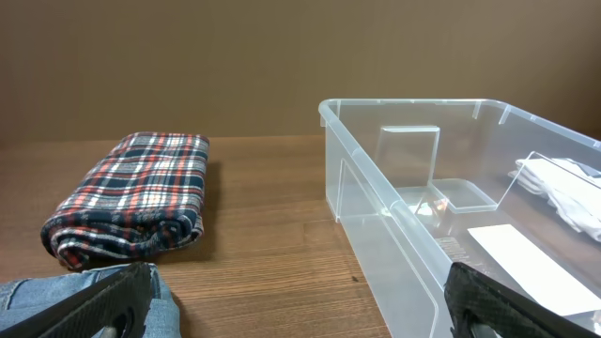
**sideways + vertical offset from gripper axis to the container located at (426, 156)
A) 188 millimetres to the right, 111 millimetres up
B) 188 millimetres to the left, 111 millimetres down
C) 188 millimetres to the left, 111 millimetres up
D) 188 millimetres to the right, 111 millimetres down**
D

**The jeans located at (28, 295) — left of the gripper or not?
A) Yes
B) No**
A

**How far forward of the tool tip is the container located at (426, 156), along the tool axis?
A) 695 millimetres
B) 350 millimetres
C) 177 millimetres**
B

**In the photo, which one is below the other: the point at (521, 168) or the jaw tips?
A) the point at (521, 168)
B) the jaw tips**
B

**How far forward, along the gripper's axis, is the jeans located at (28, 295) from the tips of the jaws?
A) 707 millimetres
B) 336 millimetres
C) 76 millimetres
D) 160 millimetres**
C

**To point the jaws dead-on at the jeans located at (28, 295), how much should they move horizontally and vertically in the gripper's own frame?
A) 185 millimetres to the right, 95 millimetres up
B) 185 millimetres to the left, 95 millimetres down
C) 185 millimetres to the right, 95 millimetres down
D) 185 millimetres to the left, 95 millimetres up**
B

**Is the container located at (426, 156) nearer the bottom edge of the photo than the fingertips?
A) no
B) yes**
A

